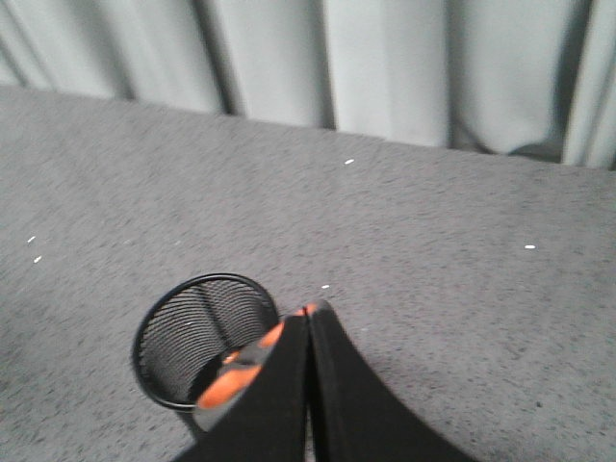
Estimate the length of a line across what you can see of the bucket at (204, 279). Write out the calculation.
Real size ~ 8.6 cm
Edges: (150, 397), (243, 277)
Apparent size = sqrt((243 - 150)**2 + (397 - 277)**2) = 152 px
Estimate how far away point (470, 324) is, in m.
0.369
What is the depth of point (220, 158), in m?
0.542
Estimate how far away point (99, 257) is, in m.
0.461
